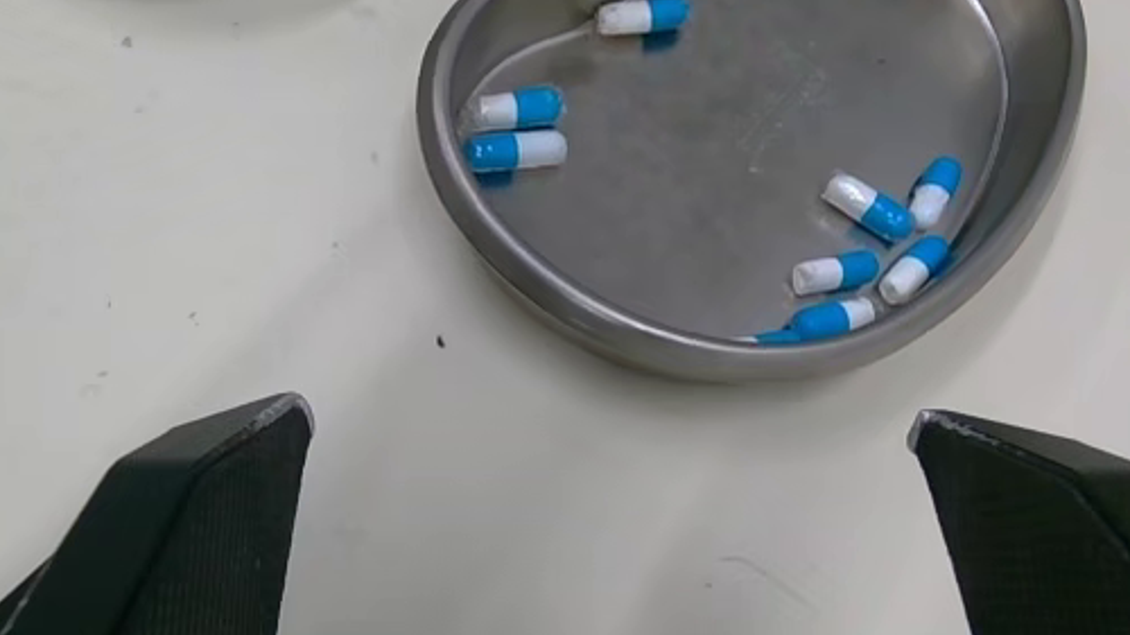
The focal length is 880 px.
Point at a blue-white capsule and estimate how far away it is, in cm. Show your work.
Location: (848, 195)
Edge pixels: (830, 181), (909, 233)
Span in the image = sqrt((909 - 830)^2 + (233 - 181)^2) = 95 px
Physical span ≈ 2.0 cm
Distance from the camera = focal length * physical span / span in the image = 880 * 2.0 / 95 = 18.5 cm
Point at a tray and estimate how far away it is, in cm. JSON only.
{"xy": [882, 25], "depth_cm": 21.7}
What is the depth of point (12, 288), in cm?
15.8
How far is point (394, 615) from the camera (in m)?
0.15
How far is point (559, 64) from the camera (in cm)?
19.3
